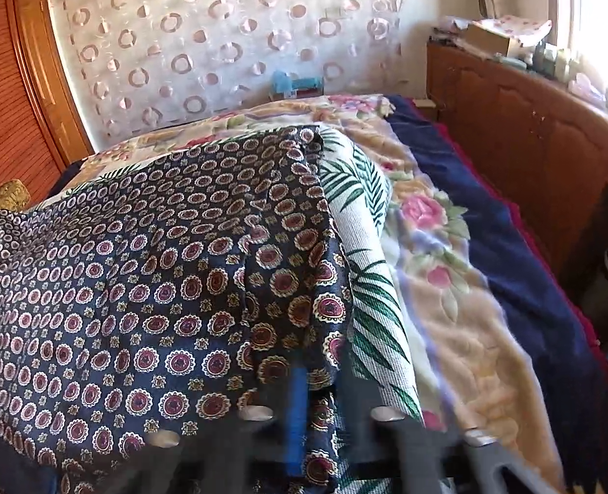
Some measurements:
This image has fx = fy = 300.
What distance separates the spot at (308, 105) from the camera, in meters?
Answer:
1.240 m
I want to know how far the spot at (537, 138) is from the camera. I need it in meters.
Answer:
0.923 m
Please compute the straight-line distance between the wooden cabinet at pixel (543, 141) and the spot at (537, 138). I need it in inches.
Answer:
1.5 in
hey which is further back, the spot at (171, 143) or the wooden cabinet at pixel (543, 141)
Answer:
the spot at (171, 143)
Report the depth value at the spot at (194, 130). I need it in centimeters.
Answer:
124.4 cm
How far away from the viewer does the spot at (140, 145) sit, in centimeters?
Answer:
123.5 cm
